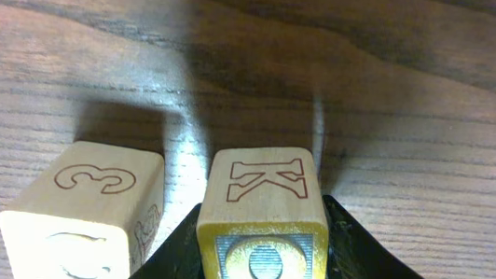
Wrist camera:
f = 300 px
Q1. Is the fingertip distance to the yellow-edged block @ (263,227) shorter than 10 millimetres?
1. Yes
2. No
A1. 2

